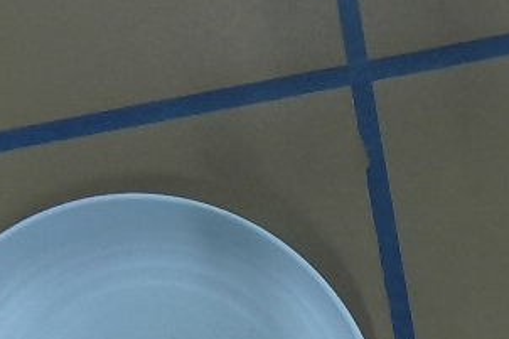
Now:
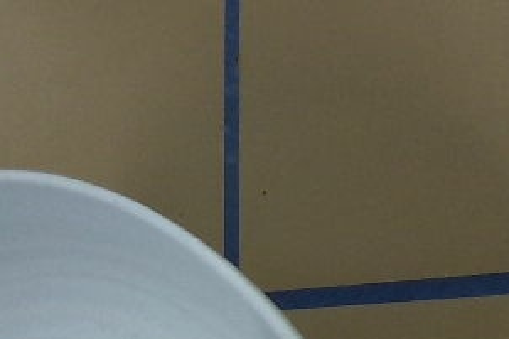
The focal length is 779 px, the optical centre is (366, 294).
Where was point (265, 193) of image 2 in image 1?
out of view
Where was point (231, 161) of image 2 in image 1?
out of view
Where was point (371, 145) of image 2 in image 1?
out of view
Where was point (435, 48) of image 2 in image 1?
out of view
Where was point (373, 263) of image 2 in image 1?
out of view
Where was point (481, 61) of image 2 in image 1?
out of view
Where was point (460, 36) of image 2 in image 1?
out of view
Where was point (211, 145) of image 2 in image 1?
out of view
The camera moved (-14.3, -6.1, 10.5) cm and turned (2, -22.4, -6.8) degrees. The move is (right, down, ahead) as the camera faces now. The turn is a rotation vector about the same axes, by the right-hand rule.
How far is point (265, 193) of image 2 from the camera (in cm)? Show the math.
Match in image 1: out of view, so can't triangulate
Estimated depth ≈ 40.6 cm
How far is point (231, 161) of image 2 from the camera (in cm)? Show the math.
Match in image 1: out of view, so can't triangulate
Estimated depth ≈ 41.8 cm
